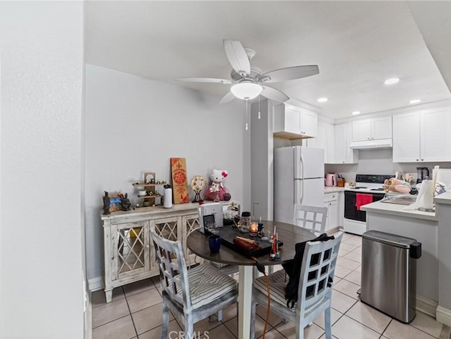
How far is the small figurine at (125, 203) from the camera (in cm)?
234.2
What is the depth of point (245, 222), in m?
1.952
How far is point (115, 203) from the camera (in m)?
2.350
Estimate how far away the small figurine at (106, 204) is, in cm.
222.3
